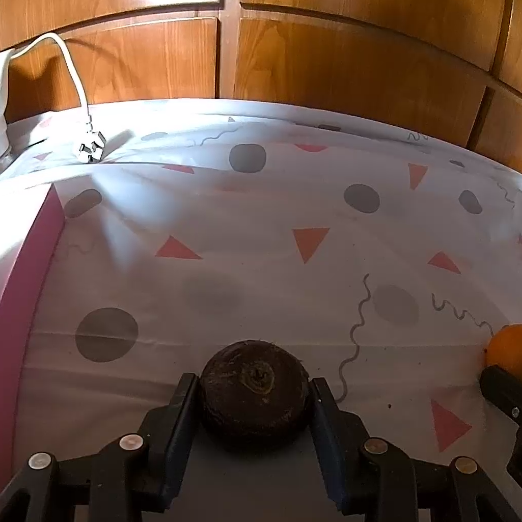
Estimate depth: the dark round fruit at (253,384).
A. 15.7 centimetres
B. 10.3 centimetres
B

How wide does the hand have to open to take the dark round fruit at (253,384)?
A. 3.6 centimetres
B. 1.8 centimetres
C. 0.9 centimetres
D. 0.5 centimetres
A

